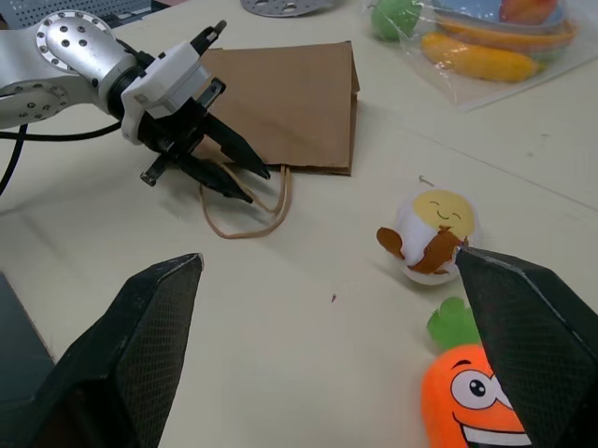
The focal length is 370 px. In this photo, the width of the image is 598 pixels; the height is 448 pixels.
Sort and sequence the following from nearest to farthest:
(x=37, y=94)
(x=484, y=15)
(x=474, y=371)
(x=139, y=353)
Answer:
(x=139, y=353)
(x=474, y=371)
(x=37, y=94)
(x=484, y=15)

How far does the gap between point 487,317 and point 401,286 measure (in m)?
0.213

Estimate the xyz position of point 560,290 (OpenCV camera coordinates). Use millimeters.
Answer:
(50, 13, 69)

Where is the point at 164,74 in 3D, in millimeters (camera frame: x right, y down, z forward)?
(-85, -99, 242)

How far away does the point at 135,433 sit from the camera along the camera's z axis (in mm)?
61

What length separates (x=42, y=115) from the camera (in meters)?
0.305

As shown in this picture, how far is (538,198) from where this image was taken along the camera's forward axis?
360 millimetres

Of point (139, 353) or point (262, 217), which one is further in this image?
point (262, 217)

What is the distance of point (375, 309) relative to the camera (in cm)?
27.9

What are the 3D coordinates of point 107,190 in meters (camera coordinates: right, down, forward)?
(-0.186, -0.033, 0.367)

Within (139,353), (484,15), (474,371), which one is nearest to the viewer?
(139,353)

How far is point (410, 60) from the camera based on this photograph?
536 millimetres

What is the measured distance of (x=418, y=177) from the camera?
38.3cm

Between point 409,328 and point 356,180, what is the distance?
0.165m

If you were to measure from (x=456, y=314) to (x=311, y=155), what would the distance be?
0.688 feet

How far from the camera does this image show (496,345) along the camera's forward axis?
83 mm

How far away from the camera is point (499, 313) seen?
81mm

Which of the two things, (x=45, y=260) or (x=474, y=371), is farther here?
(x=45, y=260)

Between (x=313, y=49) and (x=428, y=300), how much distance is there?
0.972 feet

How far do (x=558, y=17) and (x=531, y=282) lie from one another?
62.5 cm

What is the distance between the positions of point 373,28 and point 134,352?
61.7 centimetres

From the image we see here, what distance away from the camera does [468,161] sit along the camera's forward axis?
1.309 ft

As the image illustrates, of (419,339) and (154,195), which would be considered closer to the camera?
(419,339)
